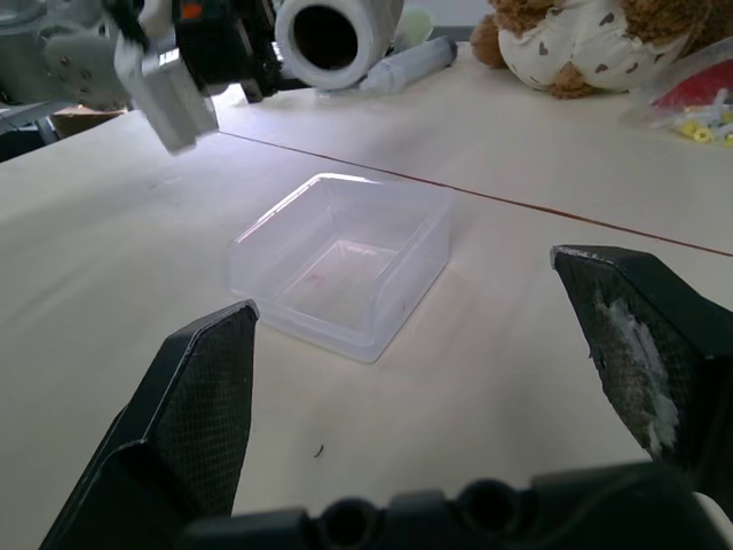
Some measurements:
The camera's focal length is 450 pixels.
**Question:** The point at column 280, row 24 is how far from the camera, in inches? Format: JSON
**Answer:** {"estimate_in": 8.8}

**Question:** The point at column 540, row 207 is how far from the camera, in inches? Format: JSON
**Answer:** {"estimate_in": 11.6}

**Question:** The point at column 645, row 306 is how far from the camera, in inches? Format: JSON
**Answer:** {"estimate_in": 2.6}

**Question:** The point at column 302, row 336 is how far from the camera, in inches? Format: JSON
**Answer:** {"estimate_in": 8.7}

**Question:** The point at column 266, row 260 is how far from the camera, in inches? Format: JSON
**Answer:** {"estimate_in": 10.9}

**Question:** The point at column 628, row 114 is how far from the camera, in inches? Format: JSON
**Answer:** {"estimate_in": 15.2}

